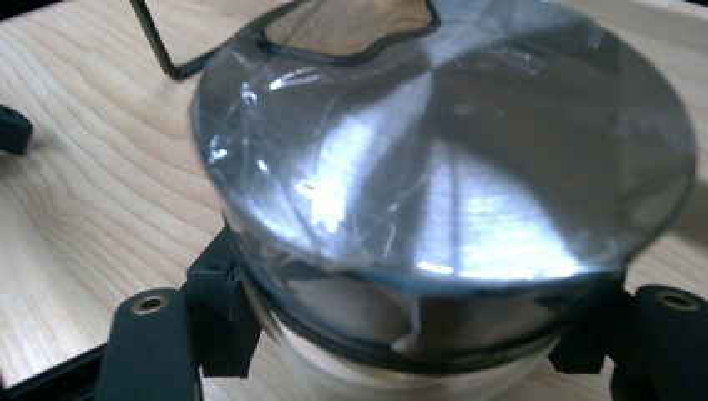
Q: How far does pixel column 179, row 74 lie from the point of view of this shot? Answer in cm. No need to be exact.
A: 23 centimetres
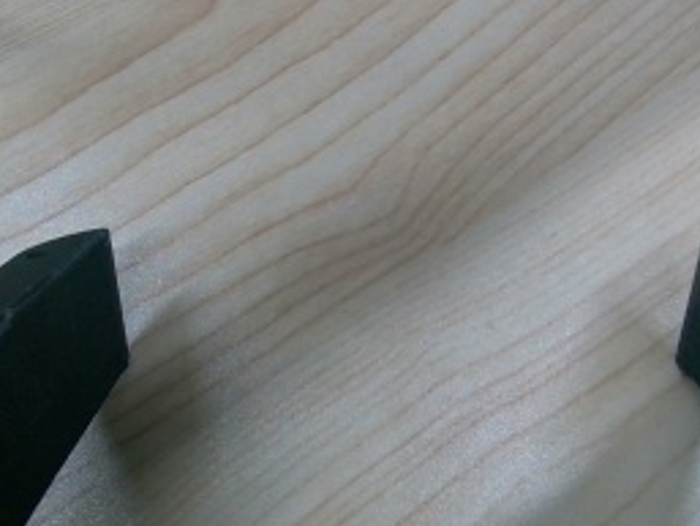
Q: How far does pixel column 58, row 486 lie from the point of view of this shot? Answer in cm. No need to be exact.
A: 12 centimetres
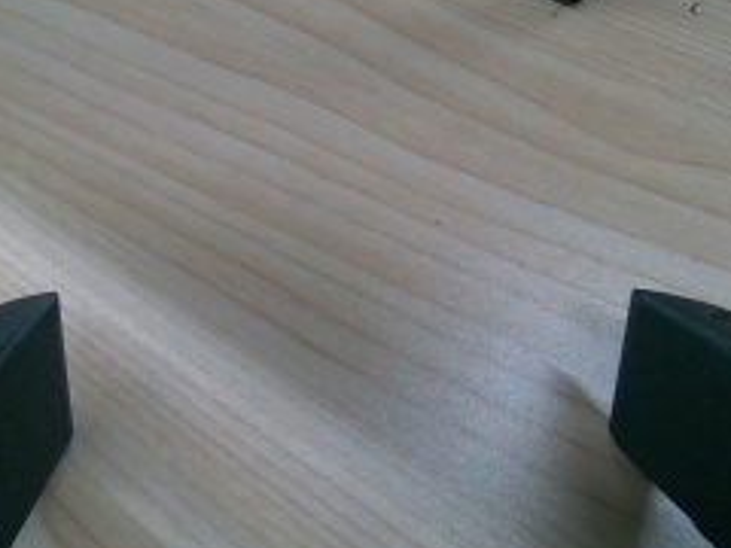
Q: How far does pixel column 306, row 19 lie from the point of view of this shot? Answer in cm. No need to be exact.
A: 19 centimetres
